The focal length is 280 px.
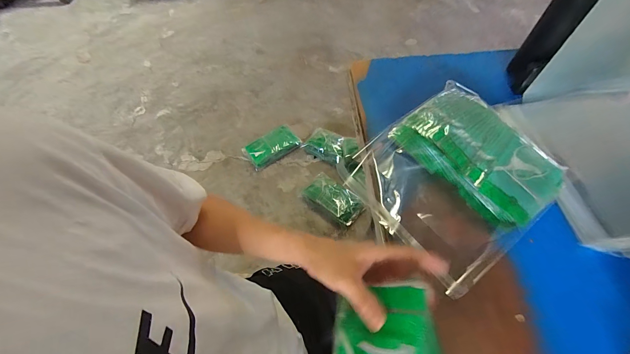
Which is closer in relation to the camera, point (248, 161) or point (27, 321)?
point (27, 321)

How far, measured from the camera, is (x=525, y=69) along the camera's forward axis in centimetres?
56.8

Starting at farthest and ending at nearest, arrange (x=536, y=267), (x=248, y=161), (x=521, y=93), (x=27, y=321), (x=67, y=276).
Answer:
(x=248, y=161)
(x=521, y=93)
(x=536, y=267)
(x=67, y=276)
(x=27, y=321)

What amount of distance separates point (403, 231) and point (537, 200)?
219 millimetres

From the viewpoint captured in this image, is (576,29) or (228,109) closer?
(576,29)

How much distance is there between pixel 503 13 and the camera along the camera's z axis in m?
2.039

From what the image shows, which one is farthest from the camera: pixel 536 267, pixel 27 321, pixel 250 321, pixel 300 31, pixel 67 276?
pixel 300 31

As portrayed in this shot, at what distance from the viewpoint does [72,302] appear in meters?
0.188

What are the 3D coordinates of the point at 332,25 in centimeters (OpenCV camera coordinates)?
(12.1, -105.9, 193.7)

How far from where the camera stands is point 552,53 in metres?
0.521

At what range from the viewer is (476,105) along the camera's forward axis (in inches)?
20.10

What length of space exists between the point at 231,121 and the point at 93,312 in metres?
1.563

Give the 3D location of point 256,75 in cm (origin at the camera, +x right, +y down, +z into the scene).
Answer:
(-37.9, -66.2, 179.7)

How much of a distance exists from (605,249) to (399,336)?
0.402 metres

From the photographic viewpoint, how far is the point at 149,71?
1.931 meters

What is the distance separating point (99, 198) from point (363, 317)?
26.9 cm

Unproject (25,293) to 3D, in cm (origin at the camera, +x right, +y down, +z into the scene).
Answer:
(-17.7, 7.1, 16.9)

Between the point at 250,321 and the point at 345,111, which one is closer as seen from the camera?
the point at 250,321

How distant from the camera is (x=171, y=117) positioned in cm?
172.1

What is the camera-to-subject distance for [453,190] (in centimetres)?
48.8

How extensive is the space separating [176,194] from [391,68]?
1.748ft

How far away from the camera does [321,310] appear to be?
61.6 cm

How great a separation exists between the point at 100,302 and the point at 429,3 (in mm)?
2347
